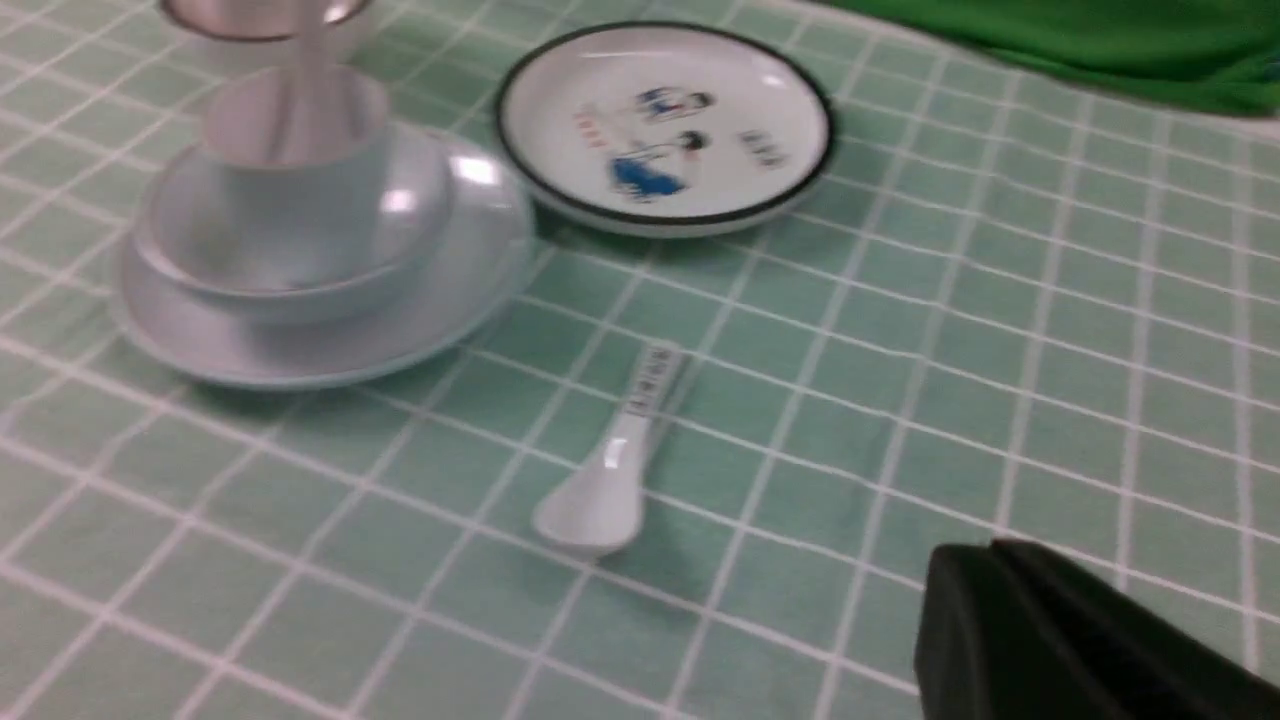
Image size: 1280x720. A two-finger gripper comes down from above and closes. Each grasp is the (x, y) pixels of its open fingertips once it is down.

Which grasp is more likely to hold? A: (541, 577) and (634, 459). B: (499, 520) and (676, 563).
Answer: B

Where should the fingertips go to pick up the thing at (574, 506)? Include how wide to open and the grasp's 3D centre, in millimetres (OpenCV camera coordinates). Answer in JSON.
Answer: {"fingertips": [[484, 544], [696, 478]], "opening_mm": 88, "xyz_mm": [-25, 52, 355]}

